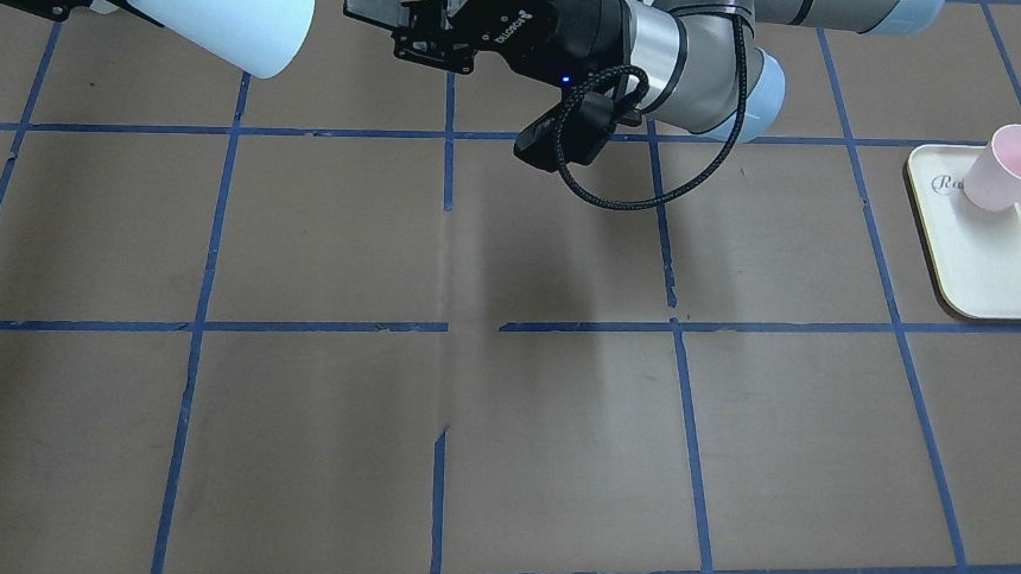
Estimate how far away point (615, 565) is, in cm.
74.5
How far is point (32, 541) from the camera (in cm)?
73.6
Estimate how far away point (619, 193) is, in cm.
94.0
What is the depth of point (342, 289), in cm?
86.8
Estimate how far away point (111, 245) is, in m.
0.876
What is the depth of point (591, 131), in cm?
52.0
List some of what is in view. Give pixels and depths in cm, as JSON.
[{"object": "pink plastic cup", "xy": [1016, 161], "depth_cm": 93.3}, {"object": "cream plastic tray", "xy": [1008, 263], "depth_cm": 91.3}]
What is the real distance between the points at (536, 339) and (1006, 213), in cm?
56.8
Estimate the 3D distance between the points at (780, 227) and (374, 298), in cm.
45.8
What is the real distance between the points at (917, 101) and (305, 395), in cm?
80.7
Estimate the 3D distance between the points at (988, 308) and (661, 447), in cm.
39.9
